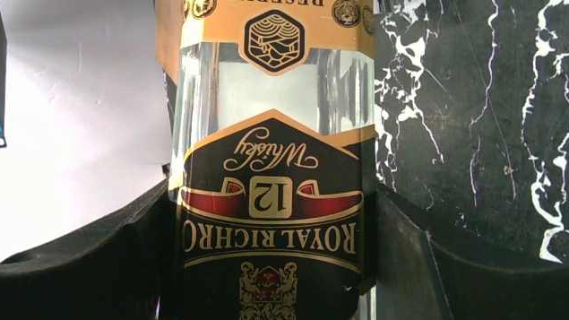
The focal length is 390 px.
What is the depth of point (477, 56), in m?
0.261
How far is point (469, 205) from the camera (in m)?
0.288
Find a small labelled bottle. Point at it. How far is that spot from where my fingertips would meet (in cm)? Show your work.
Where the fingertips would meet: pixel (272, 183), depth ≈ 14.9 cm
Small labelled bottle: pixel (272, 176), depth ≈ 10.8 cm
Ahead = object depth - fingertip depth = 10.8 - 14.9 = -4.1 cm
Right of the fingertips ≈ 0.1 cm
Down from the fingertips ≈ -0.7 cm
Straight-line distance = √(ahead² + right² + down²) = √((-4.1)² + 0.1² + (-0.7)²) = 4.2 cm
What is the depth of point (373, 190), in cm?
11.5
